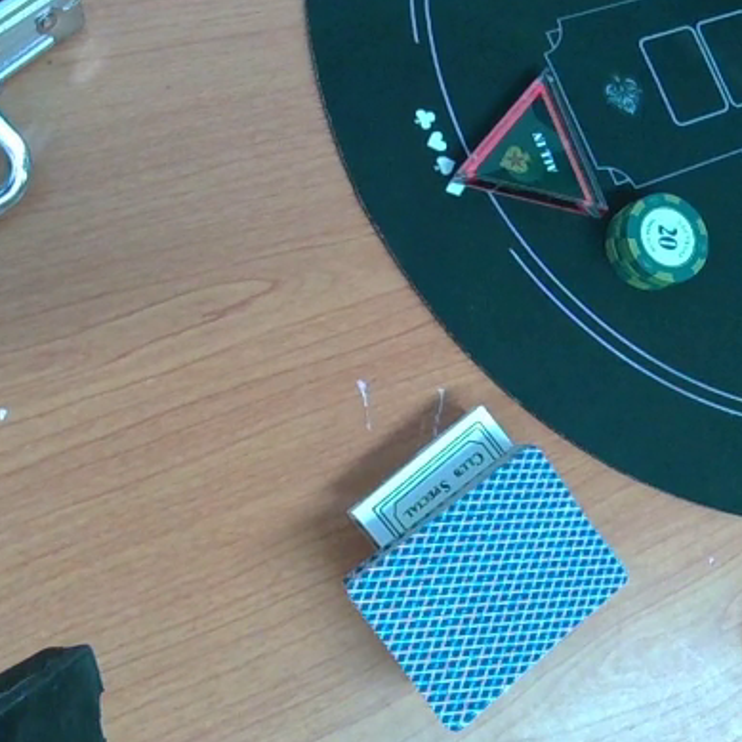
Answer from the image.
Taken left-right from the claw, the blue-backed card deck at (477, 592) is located twelve millimetres to the right.
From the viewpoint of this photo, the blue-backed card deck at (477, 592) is two hundred sixty millimetres away.
